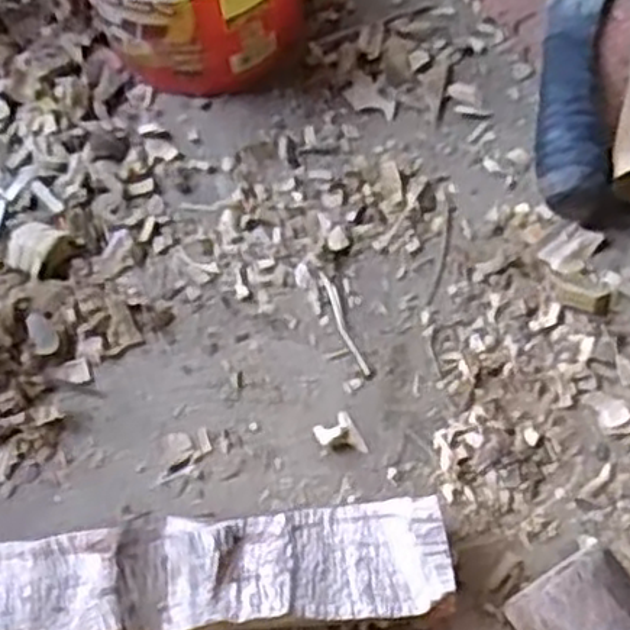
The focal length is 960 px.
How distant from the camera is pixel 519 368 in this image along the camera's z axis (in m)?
0.624

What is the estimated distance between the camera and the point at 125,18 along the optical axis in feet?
2.102

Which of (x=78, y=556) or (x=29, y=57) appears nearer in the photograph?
(x=78, y=556)

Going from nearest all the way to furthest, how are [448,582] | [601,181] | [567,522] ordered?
1. [448,582]
2. [567,522]
3. [601,181]

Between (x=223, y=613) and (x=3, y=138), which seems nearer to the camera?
(x=223, y=613)

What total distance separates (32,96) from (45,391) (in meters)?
0.211

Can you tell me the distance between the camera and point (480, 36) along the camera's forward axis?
723 millimetres

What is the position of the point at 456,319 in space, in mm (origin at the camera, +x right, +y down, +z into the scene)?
(93, 5, 640)

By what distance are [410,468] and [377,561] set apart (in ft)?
0.264

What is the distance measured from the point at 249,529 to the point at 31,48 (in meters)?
0.383

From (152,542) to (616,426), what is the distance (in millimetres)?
295

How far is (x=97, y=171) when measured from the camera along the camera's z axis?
2.213ft

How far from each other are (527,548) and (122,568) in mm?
246

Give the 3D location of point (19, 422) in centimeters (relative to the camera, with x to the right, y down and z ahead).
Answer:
(-19.0, 7.0, 61.6)

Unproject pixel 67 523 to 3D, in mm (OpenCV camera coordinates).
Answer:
(-157, 133, 597)

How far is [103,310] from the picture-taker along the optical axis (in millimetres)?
642

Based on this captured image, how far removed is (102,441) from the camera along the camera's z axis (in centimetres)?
61.4

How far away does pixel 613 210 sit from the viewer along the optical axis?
2.160 feet

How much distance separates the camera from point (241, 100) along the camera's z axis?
706mm

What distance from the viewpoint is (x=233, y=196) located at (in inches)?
26.59

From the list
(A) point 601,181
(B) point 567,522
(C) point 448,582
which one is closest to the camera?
(C) point 448,582
